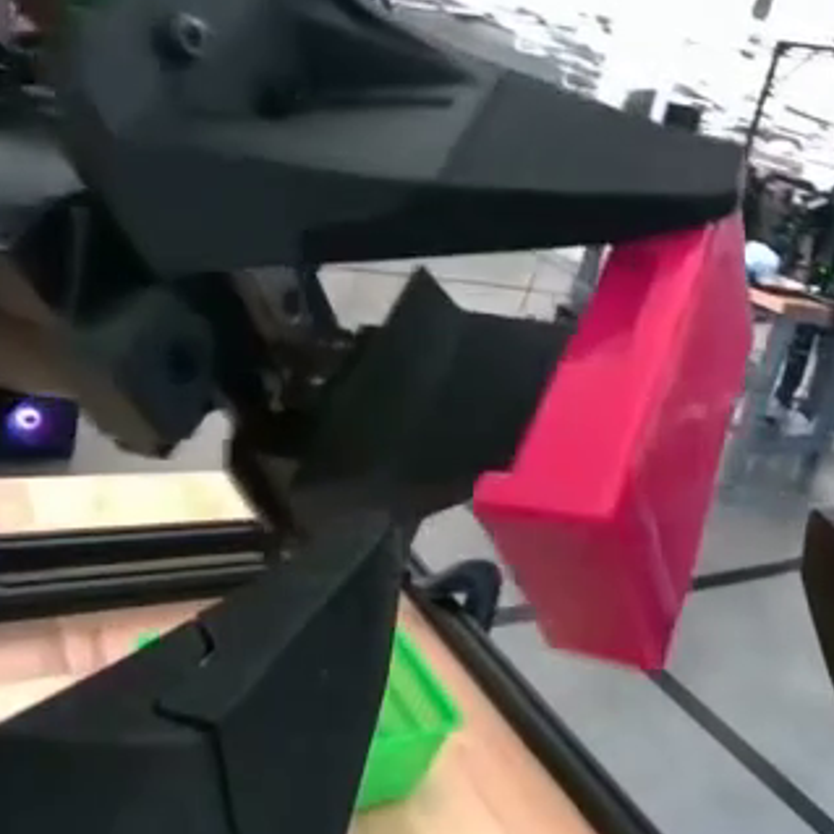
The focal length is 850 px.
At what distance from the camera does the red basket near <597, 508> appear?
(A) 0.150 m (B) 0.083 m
(B)
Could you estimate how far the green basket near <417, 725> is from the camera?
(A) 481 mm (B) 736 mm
(A)
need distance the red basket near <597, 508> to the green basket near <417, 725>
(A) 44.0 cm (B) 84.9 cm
(A)
